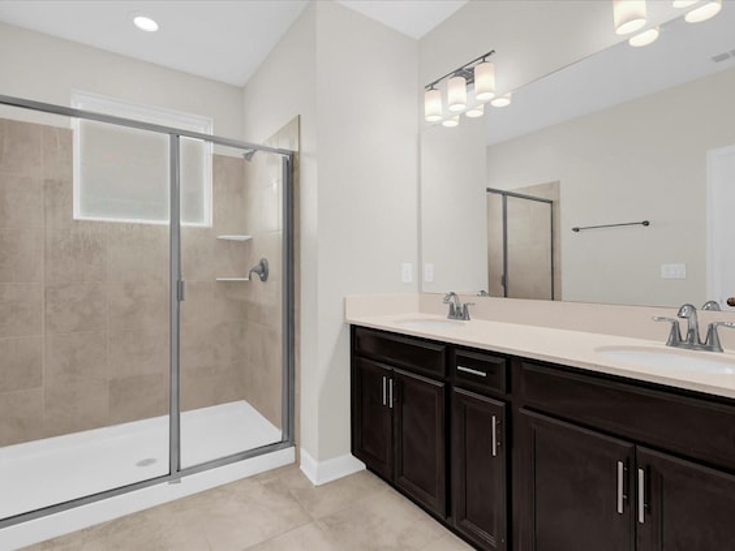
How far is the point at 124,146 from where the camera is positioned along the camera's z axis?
2.53 meters

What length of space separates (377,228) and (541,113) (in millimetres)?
1088

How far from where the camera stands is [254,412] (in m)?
2.69

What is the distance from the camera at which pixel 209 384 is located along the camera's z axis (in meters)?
2.58

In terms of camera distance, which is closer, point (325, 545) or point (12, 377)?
point (325, 545)

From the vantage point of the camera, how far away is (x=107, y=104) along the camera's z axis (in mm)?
3025

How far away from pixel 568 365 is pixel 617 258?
703 millimetres

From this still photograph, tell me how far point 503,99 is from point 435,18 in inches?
30.2

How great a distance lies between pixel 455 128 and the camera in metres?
2.45

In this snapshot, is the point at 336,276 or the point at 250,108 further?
the point at 250,108

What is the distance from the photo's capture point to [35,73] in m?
2.74

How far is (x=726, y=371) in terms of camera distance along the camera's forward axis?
121 centimetres

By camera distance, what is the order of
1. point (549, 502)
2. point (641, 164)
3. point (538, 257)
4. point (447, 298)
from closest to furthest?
point (549, 502), point (641, 164), point (538, 257), point (447, 298)

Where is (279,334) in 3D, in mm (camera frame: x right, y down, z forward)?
(-558, 375, 2593)

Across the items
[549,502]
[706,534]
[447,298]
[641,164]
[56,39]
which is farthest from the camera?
[56,39]

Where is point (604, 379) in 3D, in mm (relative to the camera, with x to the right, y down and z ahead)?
(706, 311, 1170)

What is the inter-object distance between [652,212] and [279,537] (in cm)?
210

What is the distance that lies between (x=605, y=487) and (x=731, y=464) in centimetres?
33

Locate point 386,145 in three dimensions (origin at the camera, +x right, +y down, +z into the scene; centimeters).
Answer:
(12, -82, 254)

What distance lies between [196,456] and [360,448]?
0.94 m

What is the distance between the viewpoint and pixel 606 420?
1.16 meters

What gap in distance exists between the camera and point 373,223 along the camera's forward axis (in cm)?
248

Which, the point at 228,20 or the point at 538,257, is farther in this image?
the point at 228,20
